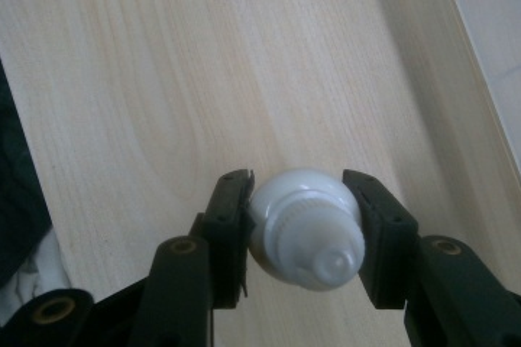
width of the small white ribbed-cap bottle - 2.7 cm.
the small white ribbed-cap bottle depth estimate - 7.4 cm.
